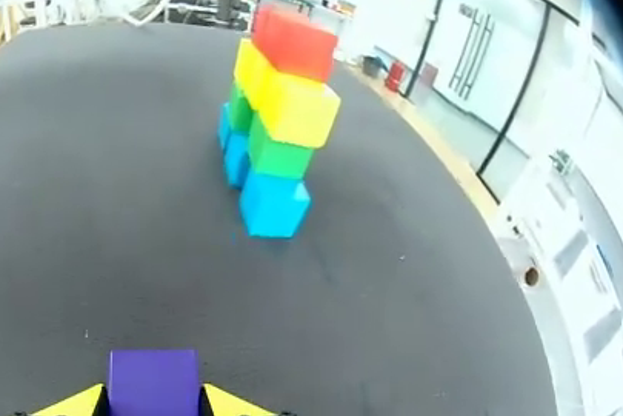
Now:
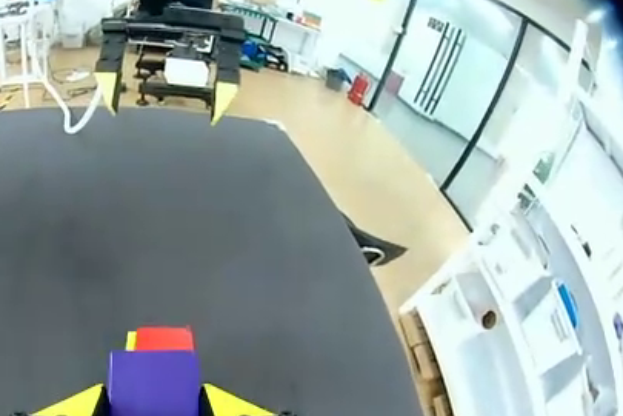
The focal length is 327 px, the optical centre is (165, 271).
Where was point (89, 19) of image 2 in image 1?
[130, 3]
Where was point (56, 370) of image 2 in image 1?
[147, 134]
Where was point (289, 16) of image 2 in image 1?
[325, 3]
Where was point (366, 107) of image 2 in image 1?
[403, 93]
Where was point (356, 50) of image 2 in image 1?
[390, 42]
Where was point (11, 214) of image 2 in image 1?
[94, 63]
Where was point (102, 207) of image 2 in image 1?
[181, 63]
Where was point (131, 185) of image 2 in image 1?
[205, 57]
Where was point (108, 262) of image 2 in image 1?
[193, 86]
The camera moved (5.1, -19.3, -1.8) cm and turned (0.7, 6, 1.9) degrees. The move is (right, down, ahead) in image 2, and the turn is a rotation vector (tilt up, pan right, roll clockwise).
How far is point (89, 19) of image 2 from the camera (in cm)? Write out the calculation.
Match in image 1: (130, 3)
Lens distortion: too large to triangulate
Depth ≈ 285.1 cm
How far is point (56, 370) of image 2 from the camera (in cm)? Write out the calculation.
Match in image 1: (147, 134)
Lens distortion: too large to triangulate
Depth ≈ 26.3 cm
